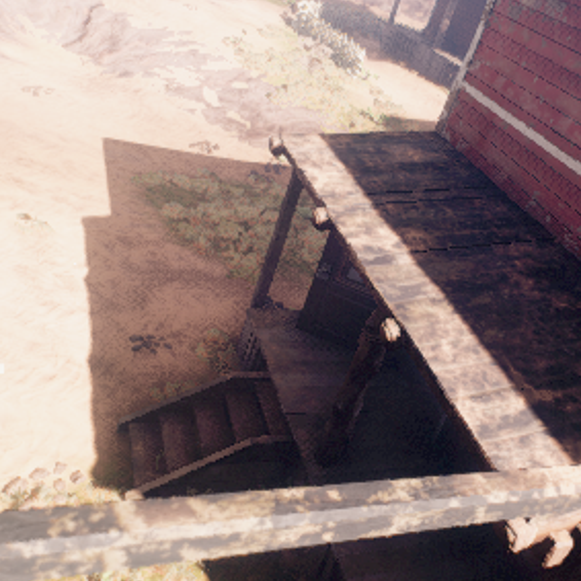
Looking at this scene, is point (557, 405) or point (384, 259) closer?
point (557, 405)

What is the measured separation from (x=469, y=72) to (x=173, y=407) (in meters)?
5.87

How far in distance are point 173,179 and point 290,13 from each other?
15.5 meters

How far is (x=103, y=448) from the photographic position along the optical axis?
8.54 m

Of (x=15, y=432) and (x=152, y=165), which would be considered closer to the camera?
(x=15, y=432)

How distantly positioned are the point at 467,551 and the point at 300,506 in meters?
7.10

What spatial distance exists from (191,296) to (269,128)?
8.05 meters

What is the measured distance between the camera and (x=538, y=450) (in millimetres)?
4332

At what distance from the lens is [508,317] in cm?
555

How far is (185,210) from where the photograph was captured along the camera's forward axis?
14008 millimetres

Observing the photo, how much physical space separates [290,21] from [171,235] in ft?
53.5

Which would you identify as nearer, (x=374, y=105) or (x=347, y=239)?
(x=347, y=239)

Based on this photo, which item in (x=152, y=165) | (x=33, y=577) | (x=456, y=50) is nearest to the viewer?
(x=33, y=577)

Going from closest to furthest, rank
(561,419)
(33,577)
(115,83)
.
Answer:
(33,577)
(561,419)
(115,83)

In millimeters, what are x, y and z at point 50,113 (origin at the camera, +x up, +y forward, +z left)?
(4198, 16335, 5440)

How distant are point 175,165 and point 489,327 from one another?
11.8 m

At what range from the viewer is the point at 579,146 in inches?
257

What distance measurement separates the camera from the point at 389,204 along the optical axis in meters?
7.19

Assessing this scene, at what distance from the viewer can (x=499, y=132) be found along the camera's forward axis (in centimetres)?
782

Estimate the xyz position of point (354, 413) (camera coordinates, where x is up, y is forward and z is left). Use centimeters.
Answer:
(-134, 733, -75)

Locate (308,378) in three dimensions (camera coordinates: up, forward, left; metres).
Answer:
(-1.16, 9.02, -0.32)

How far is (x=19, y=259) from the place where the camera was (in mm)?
11237

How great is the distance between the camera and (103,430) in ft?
28.8
